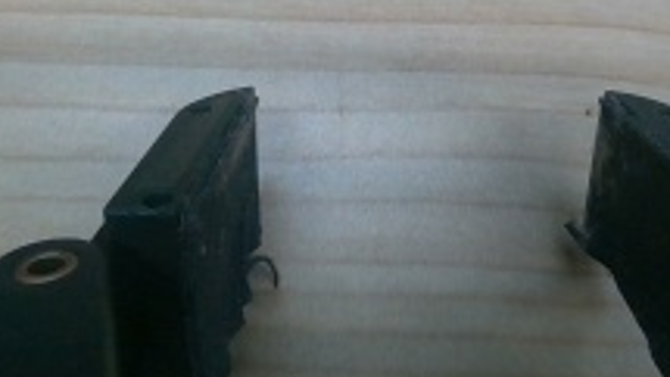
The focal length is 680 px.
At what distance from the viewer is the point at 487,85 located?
4.54 inches

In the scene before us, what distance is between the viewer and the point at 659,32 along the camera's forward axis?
11.9 centimetres

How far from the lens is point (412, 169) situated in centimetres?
11.1

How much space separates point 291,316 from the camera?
10.4 cm

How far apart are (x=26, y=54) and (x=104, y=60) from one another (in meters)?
0.014

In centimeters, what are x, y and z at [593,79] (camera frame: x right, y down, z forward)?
(4.6, -1.9, 11.7)

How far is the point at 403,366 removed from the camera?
10.2 cm

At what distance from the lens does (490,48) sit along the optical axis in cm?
11.8

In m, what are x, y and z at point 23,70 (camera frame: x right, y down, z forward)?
(-0.054, -0.021, 0.117)

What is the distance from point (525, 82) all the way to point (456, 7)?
1.9 cm

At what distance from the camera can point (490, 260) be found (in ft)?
0.350

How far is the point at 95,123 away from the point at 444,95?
5.9 cm

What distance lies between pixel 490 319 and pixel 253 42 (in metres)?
0.061

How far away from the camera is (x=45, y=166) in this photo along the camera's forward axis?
0.111m

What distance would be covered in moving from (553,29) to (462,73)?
0.064 ft

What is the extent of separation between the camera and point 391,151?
0.368 feet

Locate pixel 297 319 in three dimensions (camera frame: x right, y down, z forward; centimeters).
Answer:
(-0.5, 1.9, 10.3)
